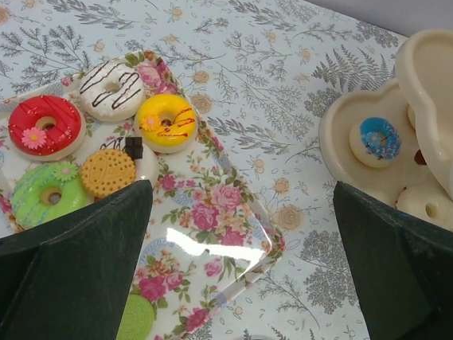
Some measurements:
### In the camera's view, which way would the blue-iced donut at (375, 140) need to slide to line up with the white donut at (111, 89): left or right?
left

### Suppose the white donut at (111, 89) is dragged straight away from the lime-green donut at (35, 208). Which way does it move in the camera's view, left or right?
right

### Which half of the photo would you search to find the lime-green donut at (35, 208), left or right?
left

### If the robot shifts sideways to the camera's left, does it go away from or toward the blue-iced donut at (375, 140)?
away from

